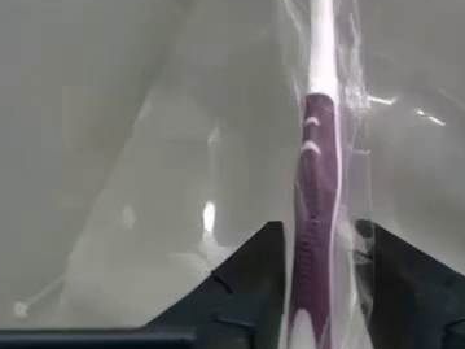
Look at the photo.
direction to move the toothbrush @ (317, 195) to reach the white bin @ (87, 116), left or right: left
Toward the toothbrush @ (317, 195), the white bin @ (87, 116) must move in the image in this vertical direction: down.
